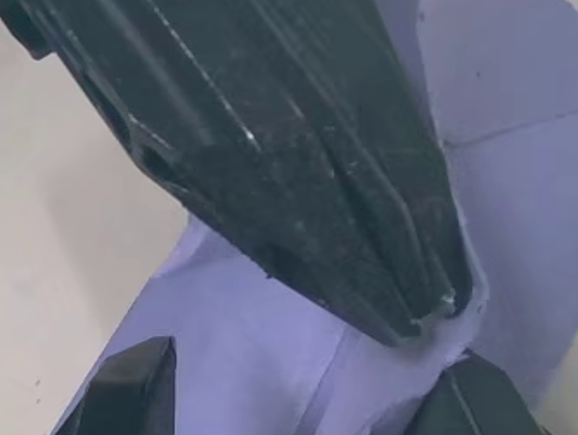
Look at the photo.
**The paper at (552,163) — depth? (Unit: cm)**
10.5

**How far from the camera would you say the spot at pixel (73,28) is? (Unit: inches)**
3.1

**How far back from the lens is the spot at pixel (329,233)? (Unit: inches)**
3.0

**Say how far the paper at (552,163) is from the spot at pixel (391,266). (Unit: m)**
0.041

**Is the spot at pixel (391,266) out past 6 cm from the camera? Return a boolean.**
true

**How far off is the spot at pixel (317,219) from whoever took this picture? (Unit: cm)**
7.7

